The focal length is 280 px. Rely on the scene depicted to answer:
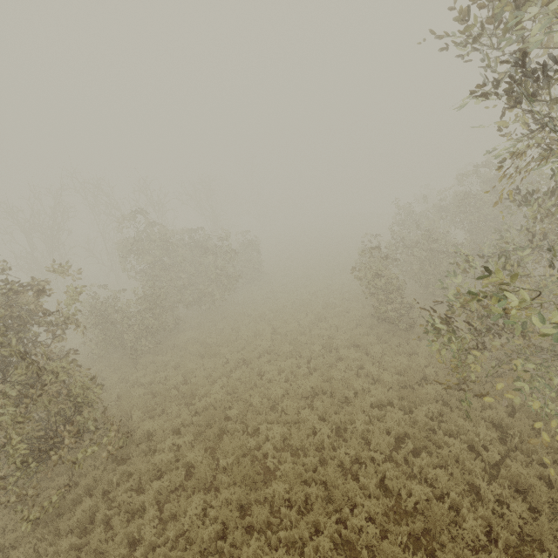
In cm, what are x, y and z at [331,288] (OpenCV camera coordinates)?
(395, 69, 2091)

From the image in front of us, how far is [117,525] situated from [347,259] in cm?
2431

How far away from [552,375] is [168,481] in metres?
10.0

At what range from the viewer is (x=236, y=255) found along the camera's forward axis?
61.5 feet

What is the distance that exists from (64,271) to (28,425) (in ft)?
14.2

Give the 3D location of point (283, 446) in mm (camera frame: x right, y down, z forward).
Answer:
(154, 5376, 8938)

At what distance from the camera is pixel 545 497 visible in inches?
237

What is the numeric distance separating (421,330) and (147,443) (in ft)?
40.6

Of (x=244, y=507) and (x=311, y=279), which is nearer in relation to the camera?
(x=244, y=507)

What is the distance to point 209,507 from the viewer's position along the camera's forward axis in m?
7.54

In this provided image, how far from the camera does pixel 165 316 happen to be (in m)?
15.9

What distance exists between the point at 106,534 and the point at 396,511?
7.16m

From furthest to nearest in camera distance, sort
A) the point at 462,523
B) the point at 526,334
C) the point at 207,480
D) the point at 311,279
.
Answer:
the point at 311,279, the point at 207,480, the point at 526,334, the point at 462,523

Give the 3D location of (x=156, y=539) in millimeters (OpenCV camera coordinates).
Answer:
(-2979, 6329, 6785)

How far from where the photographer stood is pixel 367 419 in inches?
362

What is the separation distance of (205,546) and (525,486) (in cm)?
754

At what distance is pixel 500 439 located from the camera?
319 inches

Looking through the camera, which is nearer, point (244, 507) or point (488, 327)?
point (244, 507)

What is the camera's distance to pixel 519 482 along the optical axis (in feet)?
22.2

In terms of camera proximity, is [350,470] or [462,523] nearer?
[462,523]

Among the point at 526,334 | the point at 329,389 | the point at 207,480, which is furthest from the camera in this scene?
the point at 329,389

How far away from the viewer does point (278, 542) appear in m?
6.36

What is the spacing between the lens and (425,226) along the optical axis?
50.3 ft
